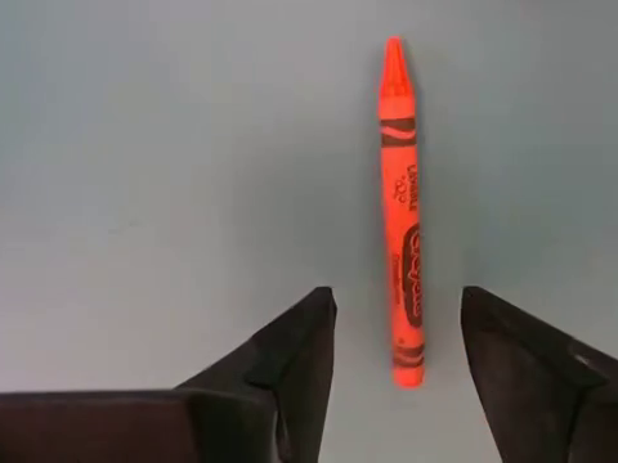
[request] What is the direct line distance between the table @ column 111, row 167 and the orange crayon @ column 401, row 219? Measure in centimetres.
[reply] 7.9 cm
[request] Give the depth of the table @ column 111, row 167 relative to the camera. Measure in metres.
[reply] 0.112 m
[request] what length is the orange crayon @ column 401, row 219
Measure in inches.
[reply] 3.5 in
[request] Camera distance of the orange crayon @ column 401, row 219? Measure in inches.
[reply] 4.0 in
